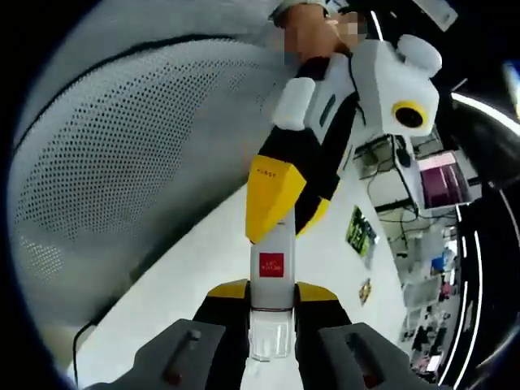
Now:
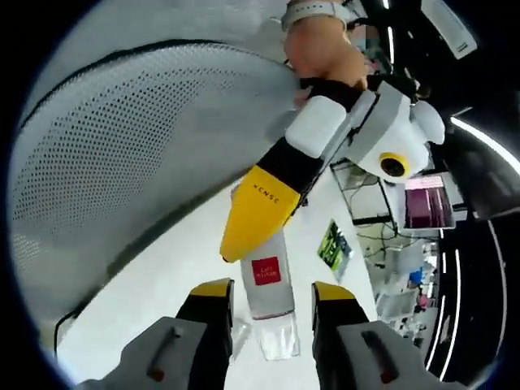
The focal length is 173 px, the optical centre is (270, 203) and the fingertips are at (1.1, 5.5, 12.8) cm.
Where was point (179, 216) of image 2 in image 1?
[201, 215]
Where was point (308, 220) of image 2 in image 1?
[333, 208]
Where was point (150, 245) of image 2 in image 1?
[173, 247]
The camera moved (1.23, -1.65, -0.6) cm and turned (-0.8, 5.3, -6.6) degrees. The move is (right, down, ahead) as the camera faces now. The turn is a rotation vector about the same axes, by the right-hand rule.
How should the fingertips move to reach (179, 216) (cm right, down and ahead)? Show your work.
Same point in image 1: (201, 215)
Lens distortion: too large to triangulate
Estimated depth ≈ 20.6 cm
Right of the camera ≈ -12.2 cm
Down from the camera ≈ 1.7 cm
Offset = (right, down, depth) - fingertips = (-12.2, 1.7, 20.6) - (1.1, 5.5, 12.8) = (-13.3, -3.8, 7.8) cm
Would closing now pinch that exact spot? no
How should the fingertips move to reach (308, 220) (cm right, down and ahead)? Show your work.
Same point in image 1: (333, 208)
Lens distortion: small
With the camera's turn undone = (333, 208) rotated by (0.8, -5.3, 6.6) degrees = (315, 212)
Shift in y = 212 - 220 = -8 px, too small to triangulate
Estimated depth ≈ 35.8 cm
Right of the camera ≈ 8.0 cm
Down from the camera ≈ 3.6 cm
Offset = (right, down, depth) - fingertips = (8.0, 3.6, 35.8) - (1.1, 5.5, 12.8) = (6.9, -1.9, 23.0) cm
Would closing now pinch that exact spot? no
